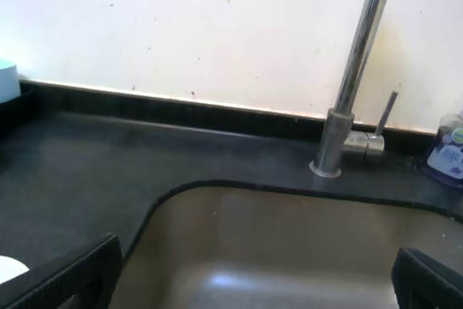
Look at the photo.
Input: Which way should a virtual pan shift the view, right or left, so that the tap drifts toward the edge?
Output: left
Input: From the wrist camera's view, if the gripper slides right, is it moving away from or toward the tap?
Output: toward
